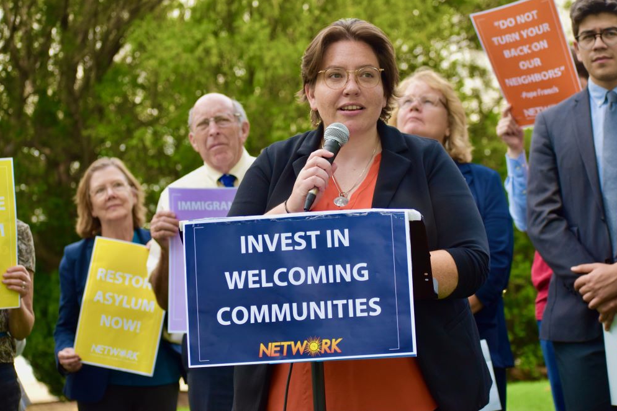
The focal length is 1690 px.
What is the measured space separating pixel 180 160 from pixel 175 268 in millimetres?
23723

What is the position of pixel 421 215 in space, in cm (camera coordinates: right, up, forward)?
(33, -3, 492)

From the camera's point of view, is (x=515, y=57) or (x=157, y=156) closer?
(x=515, y=57)

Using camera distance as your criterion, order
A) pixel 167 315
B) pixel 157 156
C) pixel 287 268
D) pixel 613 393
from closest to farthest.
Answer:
1. pixel 287 268
2. pixel 613 393
3. pixel 167 315
4. pixel 157 156

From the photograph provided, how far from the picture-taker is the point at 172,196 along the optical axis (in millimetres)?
9782

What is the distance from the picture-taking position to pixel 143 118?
3631 cm

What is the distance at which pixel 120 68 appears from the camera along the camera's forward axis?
114ft

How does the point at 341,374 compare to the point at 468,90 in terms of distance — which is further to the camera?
the point at 468,90

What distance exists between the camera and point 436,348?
556cm

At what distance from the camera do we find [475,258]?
569cm

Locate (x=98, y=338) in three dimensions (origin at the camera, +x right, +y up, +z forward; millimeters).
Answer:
(-1389, -878, 11181)

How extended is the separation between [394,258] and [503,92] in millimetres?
5982

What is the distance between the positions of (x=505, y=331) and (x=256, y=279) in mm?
5290

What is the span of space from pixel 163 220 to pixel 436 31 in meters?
25.5

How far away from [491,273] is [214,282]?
477 centimetres

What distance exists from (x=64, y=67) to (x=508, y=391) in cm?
1680

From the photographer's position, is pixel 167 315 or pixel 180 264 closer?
pixel 180 264

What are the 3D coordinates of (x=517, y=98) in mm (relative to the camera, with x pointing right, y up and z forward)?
(1319, 676, 10648)

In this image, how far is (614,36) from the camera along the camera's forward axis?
8.16 m

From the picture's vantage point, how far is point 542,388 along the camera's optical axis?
21.7m

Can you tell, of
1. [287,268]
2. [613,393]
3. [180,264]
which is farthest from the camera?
[180,264]

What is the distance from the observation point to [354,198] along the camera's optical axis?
19.8 feet

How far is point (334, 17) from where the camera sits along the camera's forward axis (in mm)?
34311
